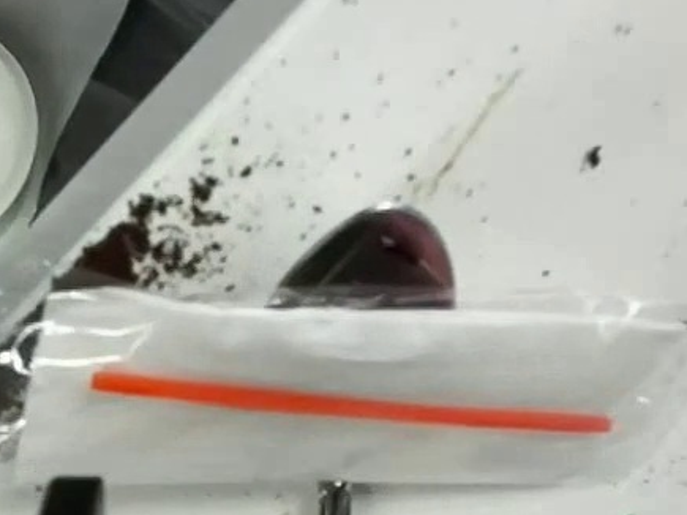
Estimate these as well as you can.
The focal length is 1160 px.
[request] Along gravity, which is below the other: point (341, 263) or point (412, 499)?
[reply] It's point (412, 499).
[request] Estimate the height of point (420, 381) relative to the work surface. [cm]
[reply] It's 2.3 cm up.
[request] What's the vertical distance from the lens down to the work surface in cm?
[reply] The camera is at 21.6 cm.
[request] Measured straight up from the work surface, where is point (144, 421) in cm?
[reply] Its height is 2.4 cm.
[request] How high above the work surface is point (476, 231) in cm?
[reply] It's 0.0 cm up.
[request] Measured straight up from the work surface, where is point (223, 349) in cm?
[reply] Its height is 3.0 cm.
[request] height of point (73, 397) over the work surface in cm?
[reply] It's 2.5 cm up.
